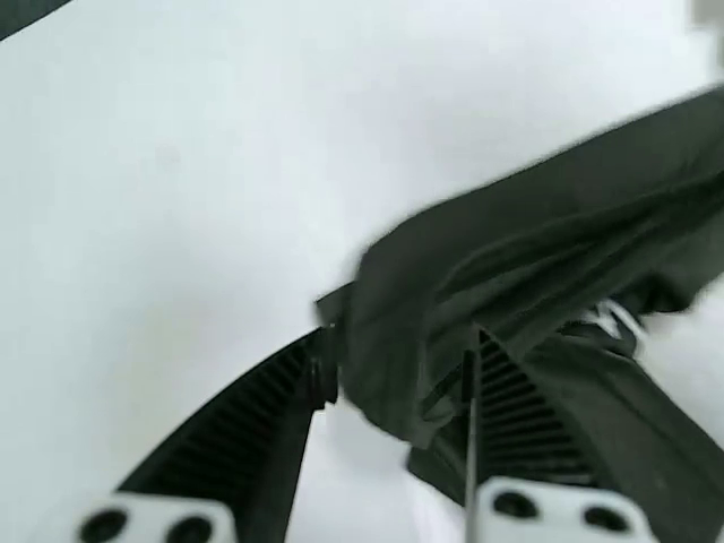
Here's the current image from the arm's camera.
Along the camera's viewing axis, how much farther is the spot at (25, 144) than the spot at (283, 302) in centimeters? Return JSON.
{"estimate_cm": 9.3}

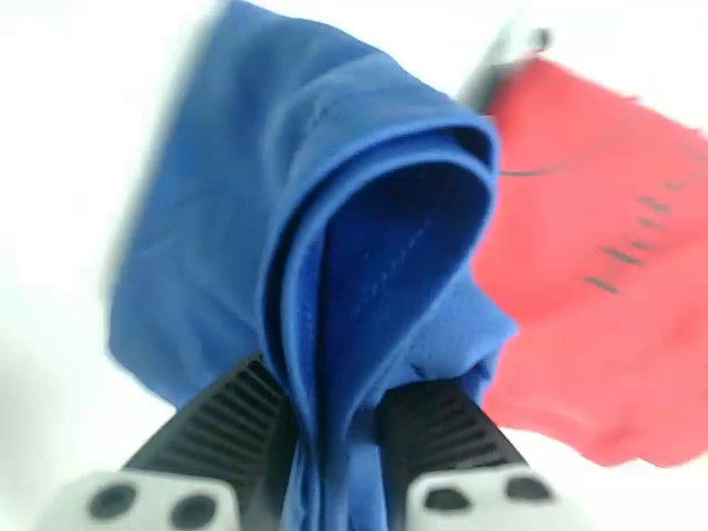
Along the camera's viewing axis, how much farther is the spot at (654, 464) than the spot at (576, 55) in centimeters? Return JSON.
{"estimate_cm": 4.4}

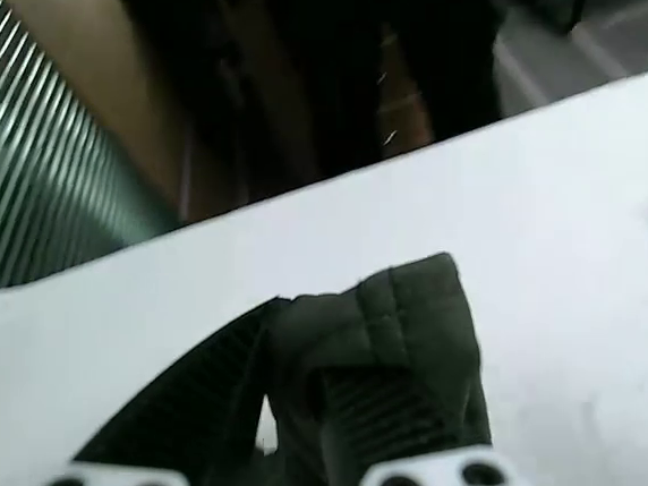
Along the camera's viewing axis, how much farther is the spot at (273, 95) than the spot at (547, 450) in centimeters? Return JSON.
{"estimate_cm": 99.4}

